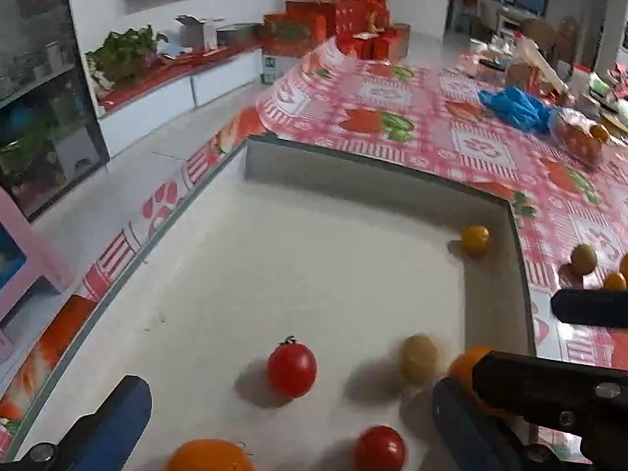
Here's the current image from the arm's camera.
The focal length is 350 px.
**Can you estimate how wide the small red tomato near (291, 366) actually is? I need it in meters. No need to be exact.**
Approx. 0.02 m.

